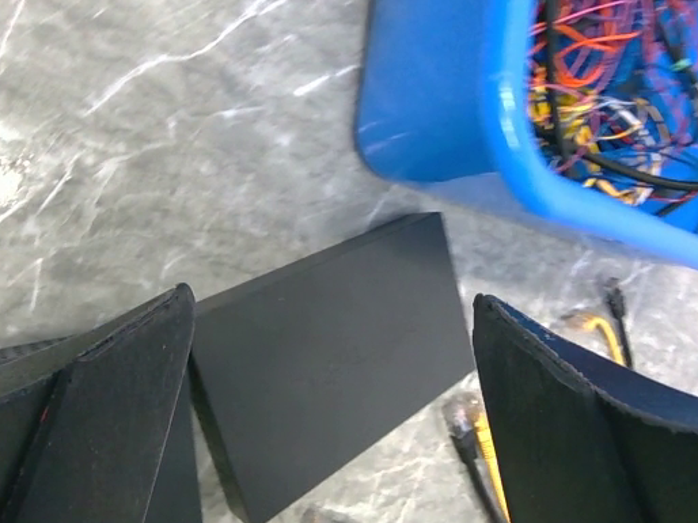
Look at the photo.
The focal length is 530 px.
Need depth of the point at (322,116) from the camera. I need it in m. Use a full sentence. The point at (322,116) has a depth from the camera of 0.282 m.
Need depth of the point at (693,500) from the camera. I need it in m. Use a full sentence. The point at (693,500) has a depth from the camera of 0.056 m.
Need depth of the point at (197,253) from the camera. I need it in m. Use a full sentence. The point at (197,253) has a depth from the camera of 0.242 m.
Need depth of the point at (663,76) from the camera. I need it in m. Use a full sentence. The point at (663,76) has a depth from the camera of 0.376 m.
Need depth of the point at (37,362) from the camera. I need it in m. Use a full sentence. The point at (37,362) has a depth from the camera of 0.093 m.
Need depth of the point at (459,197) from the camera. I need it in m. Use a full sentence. The point at (459,197) has a depth from the camera of 0.321 m.
